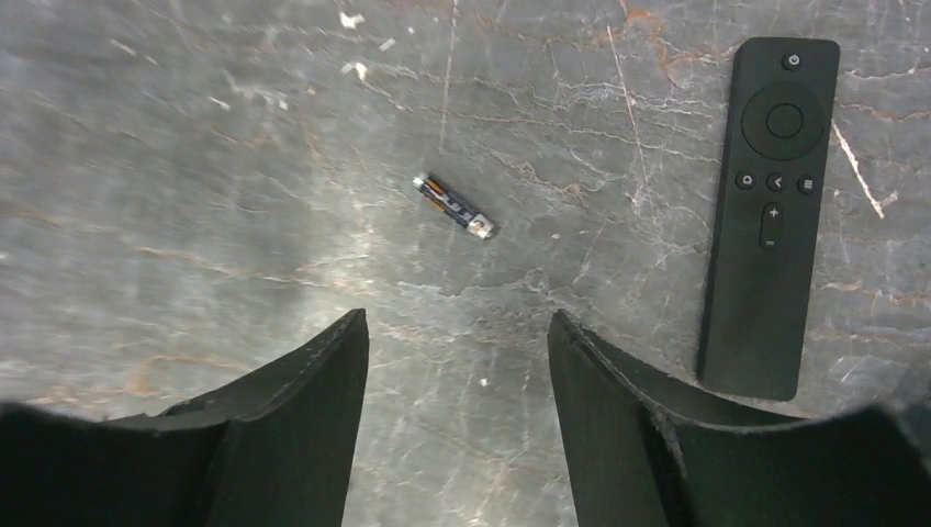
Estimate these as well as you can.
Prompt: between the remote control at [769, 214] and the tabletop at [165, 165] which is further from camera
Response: The tabletop

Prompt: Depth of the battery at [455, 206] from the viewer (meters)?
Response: Approx. 0.216 m

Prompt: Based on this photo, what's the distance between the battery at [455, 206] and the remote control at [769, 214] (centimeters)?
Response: Approx. 13.2 cm

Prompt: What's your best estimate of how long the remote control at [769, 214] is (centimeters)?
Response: Approx. 14.9 cm

